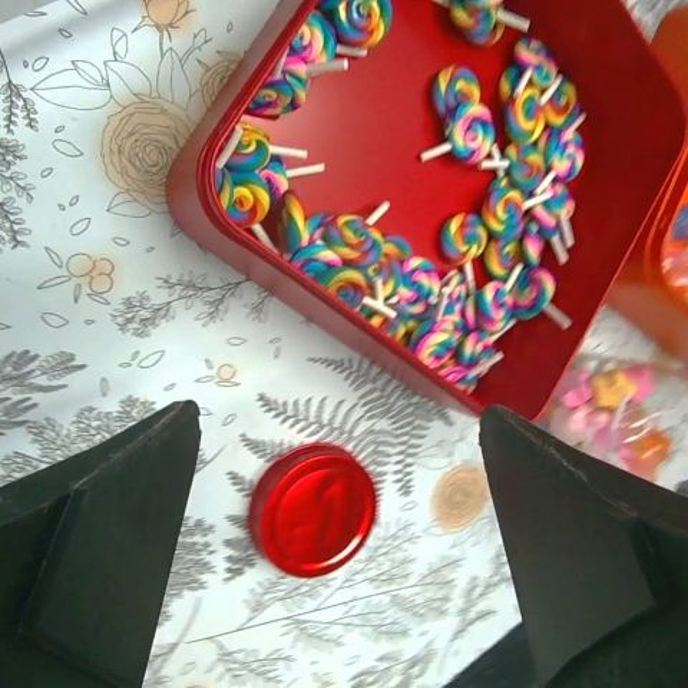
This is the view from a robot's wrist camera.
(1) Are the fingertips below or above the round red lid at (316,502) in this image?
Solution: above
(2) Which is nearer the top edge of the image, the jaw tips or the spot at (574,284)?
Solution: the spot at (574,284)
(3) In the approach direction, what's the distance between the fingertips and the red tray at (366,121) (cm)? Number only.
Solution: 15.9
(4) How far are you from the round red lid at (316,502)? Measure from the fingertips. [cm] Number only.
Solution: 12.6
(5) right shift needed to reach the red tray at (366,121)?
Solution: yes
